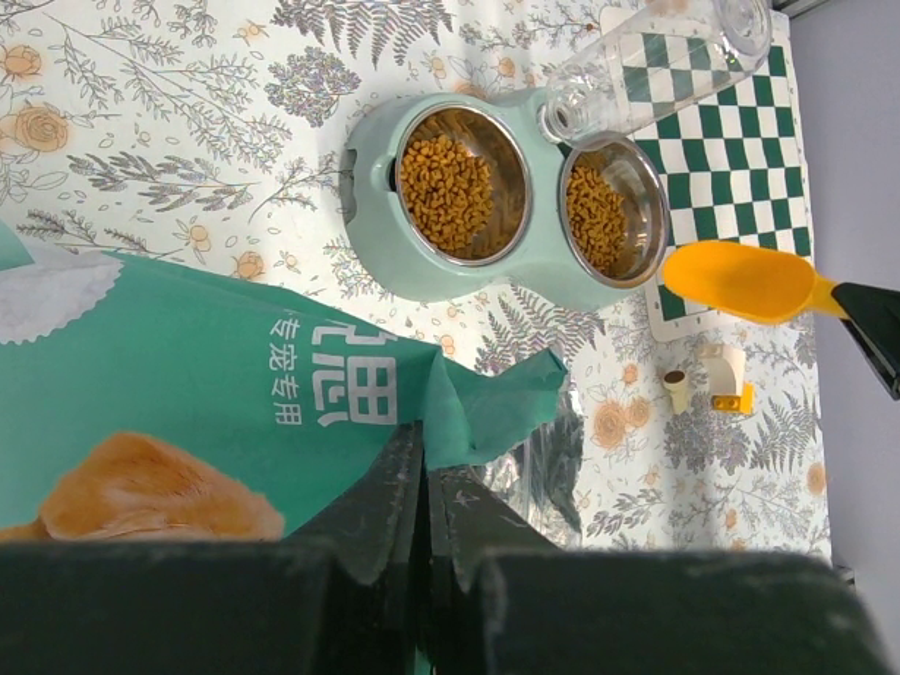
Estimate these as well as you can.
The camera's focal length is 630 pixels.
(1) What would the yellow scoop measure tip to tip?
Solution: 134 mm.
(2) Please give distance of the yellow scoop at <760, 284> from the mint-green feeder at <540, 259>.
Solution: 181 mm.
